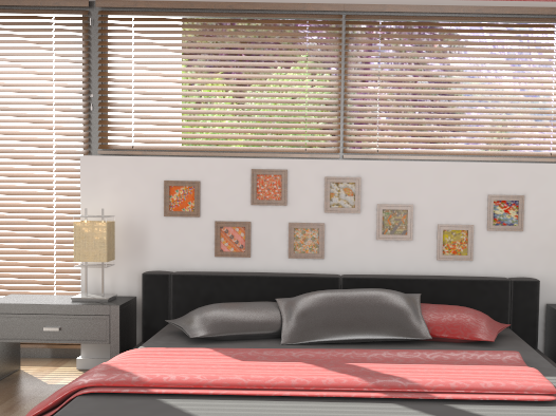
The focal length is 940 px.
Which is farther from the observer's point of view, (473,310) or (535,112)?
(535,112)

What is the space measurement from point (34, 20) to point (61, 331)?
191 cm

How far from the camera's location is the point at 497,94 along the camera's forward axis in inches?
213

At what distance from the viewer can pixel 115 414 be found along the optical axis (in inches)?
119

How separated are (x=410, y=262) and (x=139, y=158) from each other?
1616mm

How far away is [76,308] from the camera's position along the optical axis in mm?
4873

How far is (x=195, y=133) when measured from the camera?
560cm

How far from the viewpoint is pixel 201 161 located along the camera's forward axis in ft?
17.2

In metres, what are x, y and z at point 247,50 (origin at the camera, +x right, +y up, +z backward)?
(-0.17, 0.91, -5.52)

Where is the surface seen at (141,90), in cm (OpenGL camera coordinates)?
(-80, 69, -561)

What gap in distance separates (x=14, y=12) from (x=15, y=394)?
7.39ft

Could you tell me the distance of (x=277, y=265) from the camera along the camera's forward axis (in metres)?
5.24

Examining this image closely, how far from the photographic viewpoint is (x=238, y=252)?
525cm

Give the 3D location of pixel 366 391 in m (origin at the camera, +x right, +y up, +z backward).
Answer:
(0.31, -0.65, -3.28)

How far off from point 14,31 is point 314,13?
1736mm

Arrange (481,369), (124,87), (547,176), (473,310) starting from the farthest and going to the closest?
(124,87) → (547,176) → (473,310) → (481,369)

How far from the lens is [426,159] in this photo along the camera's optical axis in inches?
216

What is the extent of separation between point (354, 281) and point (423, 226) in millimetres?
517

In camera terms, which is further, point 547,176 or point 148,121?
point 148,121

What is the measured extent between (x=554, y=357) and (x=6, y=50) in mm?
3587

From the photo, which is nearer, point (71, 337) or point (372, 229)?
point (71, 337)

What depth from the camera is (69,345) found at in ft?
18.4

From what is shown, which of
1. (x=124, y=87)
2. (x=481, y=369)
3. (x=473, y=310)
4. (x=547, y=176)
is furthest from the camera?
(x=124, y=87)
